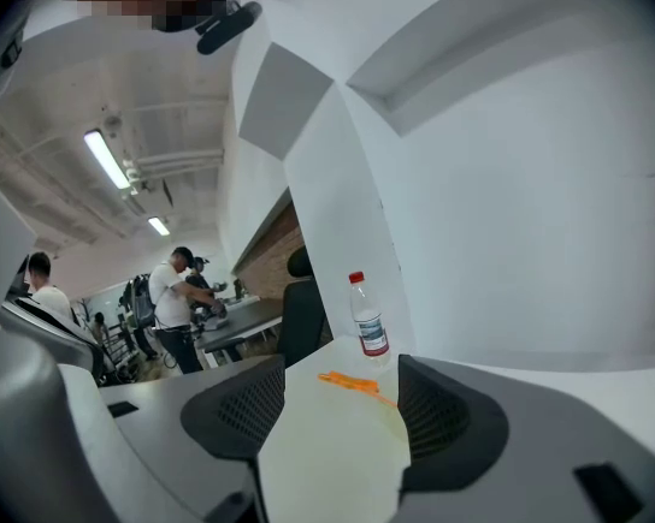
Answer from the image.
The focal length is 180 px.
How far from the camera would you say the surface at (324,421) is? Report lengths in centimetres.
25.9 centimetres
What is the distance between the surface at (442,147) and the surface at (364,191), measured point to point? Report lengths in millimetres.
243 millimetres
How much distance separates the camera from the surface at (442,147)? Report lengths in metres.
0.361 metres
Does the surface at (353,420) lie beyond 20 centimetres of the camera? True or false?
true
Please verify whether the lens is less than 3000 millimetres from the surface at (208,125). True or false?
true
